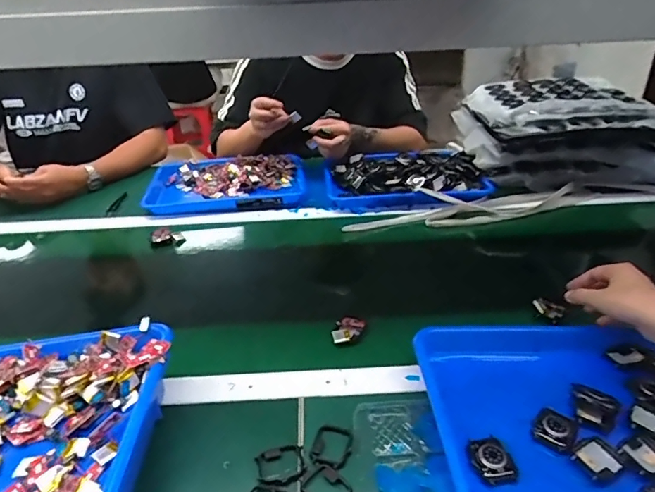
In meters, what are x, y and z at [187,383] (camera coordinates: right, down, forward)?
(-0.159, 0.157, 0.551)

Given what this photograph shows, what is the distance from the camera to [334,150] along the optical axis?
927 mm

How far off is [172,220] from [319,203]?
264mm

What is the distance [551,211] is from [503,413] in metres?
0.452

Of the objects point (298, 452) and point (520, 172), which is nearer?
point (298, 452)

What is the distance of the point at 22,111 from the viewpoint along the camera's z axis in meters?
1.088

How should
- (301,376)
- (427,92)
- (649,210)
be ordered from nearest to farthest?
(301,376) → (649,210) → (427,92)

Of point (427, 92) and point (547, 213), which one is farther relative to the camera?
point (427, 92)

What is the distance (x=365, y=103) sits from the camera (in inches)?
40.88

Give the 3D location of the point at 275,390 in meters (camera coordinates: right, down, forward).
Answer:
(-0.059, 0.163, 0.547)

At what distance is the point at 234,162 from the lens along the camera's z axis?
3.219 ft

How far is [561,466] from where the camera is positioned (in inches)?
16.98

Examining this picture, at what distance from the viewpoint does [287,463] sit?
0.464 metres

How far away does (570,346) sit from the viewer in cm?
54.7

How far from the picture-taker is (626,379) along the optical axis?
1.681ft

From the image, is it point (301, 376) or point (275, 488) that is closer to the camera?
point (275, 488)

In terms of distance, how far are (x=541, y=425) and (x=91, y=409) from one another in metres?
0.421

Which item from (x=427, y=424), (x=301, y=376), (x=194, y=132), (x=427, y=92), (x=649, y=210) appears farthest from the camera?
(x=194, y=132)

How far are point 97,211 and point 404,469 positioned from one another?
0.765 m

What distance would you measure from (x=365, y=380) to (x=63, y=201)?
30.81 inches

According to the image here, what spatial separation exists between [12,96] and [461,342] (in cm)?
109.8

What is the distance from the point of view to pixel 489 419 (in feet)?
1.528

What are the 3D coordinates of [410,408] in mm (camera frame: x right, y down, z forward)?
(87, 171, 510)
